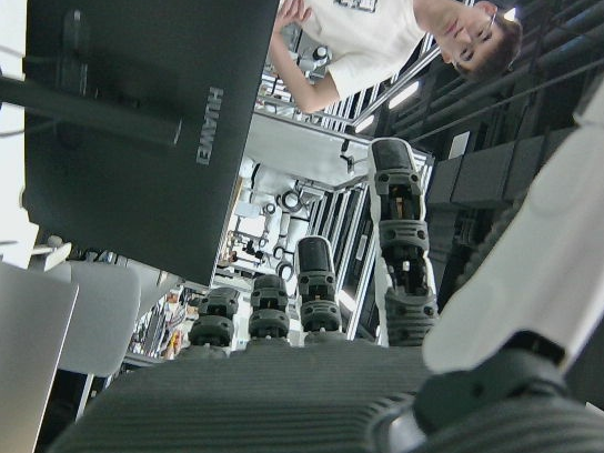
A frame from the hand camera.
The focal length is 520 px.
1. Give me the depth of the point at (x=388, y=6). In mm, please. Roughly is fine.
Looking through the camera, the point at (x=388, y=6) is about 1471 mm away.
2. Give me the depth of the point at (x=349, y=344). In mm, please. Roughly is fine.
Looking through the camera, the point at (x=349, y=344) is about 110 mm away.
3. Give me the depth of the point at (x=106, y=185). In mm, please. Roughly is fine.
Looking through the camera, the point at (x=106, y=185) is about 746 mm away.
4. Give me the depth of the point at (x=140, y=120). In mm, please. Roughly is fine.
Looking through the camera, the point at (x=140, y=120) is about 609 mm away.
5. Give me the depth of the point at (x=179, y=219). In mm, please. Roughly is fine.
Looking through the camera, the point at (x=179, y=219) is about 749 mm away.
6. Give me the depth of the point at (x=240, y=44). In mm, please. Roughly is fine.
Looking through the camera, the point at (x=240, y=44) is about 622 mm away.
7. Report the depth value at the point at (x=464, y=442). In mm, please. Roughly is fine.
The photo places the point at (x=464, y=442) at a depth of 65 mm.
